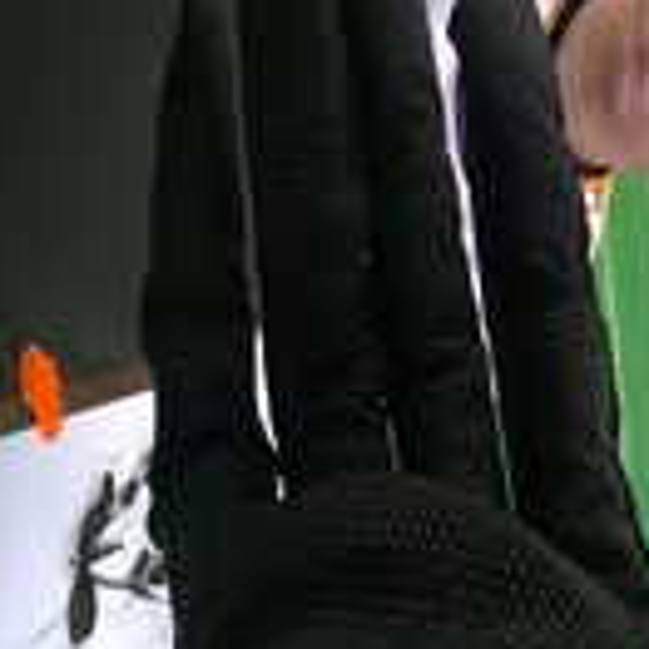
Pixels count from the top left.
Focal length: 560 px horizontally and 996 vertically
Tell me the distance from the camera to the point at [81, 334].
Answer: Around 23.5 cm
How much distance separates the camera from the point at [2, 170]?
Answer: Around 20.6 cm
What's the spatial distance between the point at [126, 428] and the point at [7, 61]?
Answer: Around 9.4 cm
Checking: how far is the point at [2, 170] from the point at [81, 334]?
Answer: Around 4.6 cm
